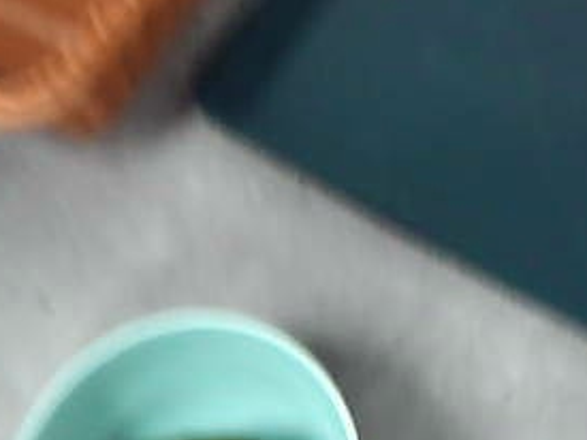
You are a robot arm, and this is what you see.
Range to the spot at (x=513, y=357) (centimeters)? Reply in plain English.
The spot at (x=513, y=357) sits about 34.0 cm away.

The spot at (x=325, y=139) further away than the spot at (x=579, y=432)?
yep

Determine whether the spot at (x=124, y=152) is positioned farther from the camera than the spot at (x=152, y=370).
yep

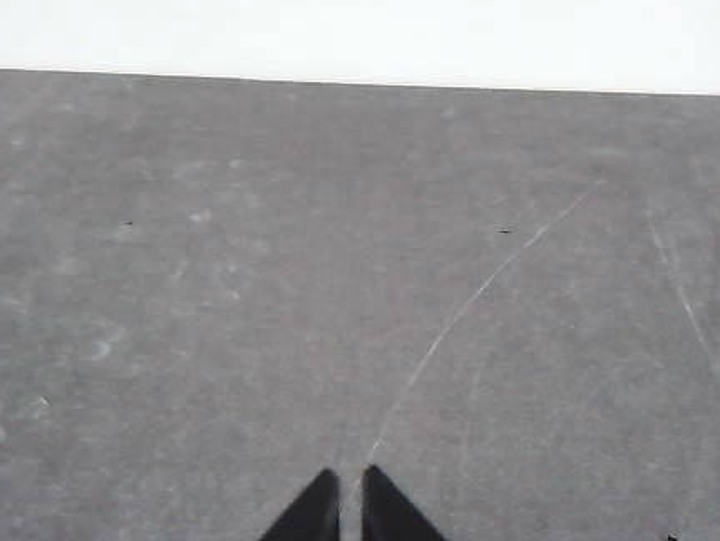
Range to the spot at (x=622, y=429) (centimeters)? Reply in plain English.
The spot at (x=622, y=429) sits about 31.8 cm away.

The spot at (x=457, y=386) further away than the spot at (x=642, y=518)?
yep

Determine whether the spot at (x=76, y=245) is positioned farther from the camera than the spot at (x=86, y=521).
yep

